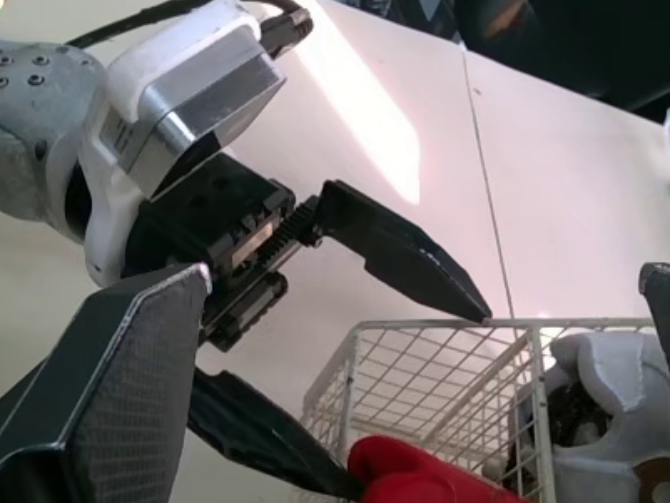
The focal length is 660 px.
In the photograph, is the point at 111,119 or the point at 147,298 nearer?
the point at 147,298

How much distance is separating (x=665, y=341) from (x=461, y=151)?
493 mm

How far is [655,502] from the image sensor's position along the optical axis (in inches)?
8.27

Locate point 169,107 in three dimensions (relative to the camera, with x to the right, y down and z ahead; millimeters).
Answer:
(-38, -34, 155)

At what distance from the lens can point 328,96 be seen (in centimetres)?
54.0

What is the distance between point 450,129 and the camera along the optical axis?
58.3 centimetres

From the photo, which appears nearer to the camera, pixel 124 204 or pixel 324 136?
pixel 124 204

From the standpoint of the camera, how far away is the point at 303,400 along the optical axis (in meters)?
0.33

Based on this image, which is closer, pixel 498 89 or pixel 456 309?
pixel 456 309

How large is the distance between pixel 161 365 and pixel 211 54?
0.321 feet

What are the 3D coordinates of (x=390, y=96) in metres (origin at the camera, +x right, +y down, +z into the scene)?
(0.049, -0.138, 0.576)

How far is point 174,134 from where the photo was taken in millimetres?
157

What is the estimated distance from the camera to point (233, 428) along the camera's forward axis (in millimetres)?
186

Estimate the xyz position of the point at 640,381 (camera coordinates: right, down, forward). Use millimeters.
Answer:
(107, 45, 221)

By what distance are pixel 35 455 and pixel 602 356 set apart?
208 mm

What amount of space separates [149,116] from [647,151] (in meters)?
0.68

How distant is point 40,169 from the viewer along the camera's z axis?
0.739 ft

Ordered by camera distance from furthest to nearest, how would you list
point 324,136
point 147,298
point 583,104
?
point 583,104 → point 324,136 → point 147,298

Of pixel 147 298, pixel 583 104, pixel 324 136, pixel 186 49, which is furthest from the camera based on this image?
pixel 583 104

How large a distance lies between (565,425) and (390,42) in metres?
0.47

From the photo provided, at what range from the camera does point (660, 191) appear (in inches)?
26.15

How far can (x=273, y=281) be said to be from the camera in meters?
0.24
